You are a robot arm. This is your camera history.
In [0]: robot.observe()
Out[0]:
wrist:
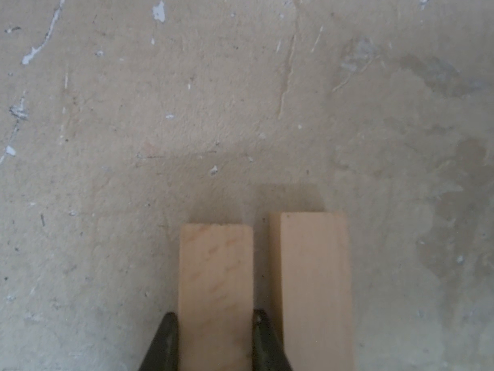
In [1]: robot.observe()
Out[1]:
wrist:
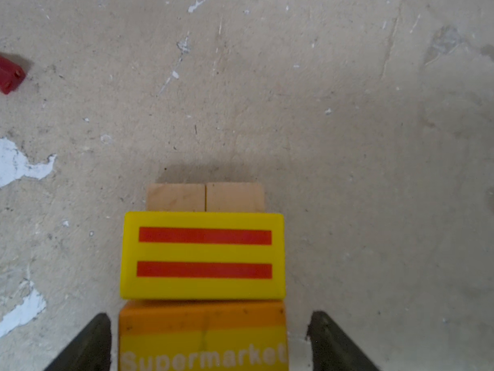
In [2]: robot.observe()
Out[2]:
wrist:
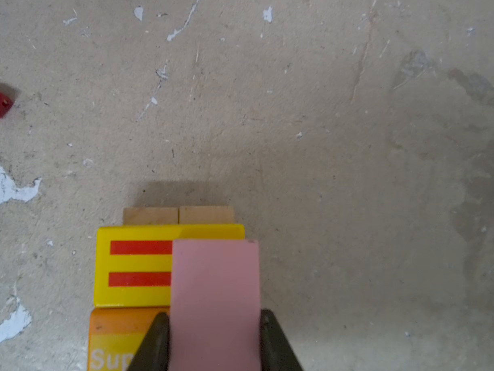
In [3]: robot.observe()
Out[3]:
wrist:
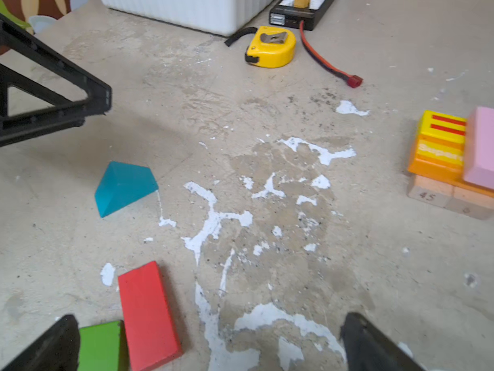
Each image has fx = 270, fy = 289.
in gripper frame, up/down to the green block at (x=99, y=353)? Down: 84 mm
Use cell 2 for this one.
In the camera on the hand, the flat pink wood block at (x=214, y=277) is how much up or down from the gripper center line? Up: 14 mm
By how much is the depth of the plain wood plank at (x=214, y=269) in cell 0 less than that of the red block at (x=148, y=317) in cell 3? 90 mm
